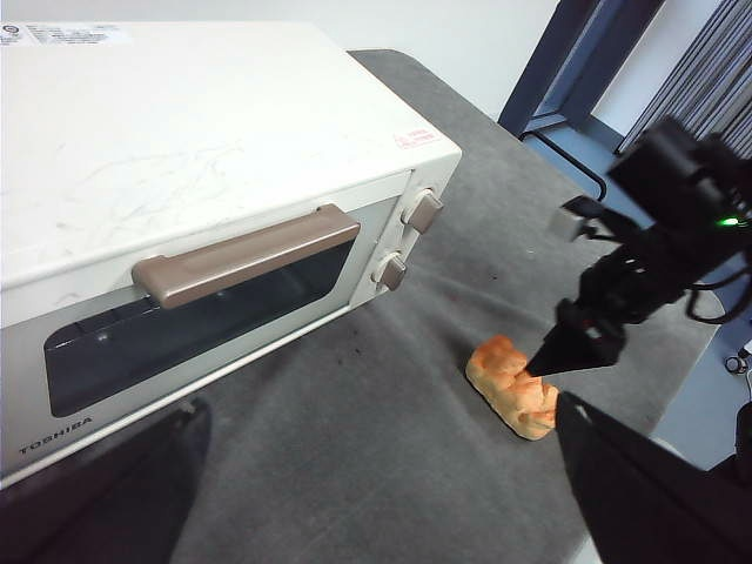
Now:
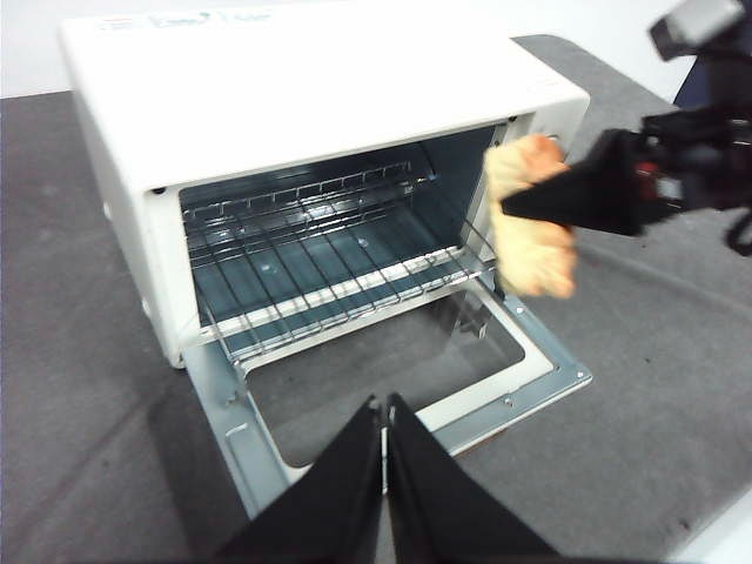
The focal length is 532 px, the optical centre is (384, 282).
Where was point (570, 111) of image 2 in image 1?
[445, 166]
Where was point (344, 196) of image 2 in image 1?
hidden
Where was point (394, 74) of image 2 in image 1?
[264, 123]
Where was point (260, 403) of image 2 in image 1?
hidden
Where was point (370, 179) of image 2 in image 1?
hidden
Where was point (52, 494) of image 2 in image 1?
out of view
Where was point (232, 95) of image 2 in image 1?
[59, 151]
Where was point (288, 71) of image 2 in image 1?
[133, 115]
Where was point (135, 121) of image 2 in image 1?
out of view
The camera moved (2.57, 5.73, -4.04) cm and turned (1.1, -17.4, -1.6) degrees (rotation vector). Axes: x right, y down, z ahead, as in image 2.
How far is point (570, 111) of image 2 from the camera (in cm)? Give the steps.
In image 1: (445, 166)
Lens distortion: small
With the camera's turn undone = (445, 166) rotated by (-1.1, 17.4, 1.6) degrees = (623, 171)
Parallax in y = 171 - 111 = 60 px
Pixels from centre = 171 - 282 = -111 px
Depth = (focal length · move down - pixels from centre · move ahead) / parallax = (532 · 5.73 - (-111) · (-4.04)) / 60 = (3048.36 - 448.44) / 60 = 2599.92 / 60 = 43.3 cm
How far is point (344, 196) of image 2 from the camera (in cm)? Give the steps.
In image 1: hidden, so can't triangulate
Depth ≈ 57.5 cm
